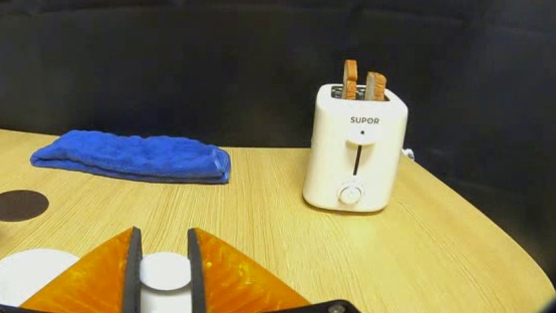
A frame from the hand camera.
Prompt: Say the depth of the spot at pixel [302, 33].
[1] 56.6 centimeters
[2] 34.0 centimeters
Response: [1] 56.6 centimeters

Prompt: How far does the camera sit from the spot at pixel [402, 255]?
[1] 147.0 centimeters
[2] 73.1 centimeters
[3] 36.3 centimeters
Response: [3] 36.3 centimeters

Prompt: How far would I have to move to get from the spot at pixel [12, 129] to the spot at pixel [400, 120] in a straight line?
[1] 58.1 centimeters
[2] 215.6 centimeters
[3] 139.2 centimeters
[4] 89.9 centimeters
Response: [4] 89.9 centimeters

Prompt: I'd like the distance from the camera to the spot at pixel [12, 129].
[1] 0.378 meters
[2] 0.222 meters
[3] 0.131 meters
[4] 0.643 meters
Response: [4] 0.643 meters

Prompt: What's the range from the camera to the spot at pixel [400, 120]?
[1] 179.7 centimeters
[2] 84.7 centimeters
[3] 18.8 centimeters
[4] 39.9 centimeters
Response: [4] 39.9 centimeters

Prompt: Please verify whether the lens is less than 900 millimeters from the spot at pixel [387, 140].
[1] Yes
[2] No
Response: [1] Yes

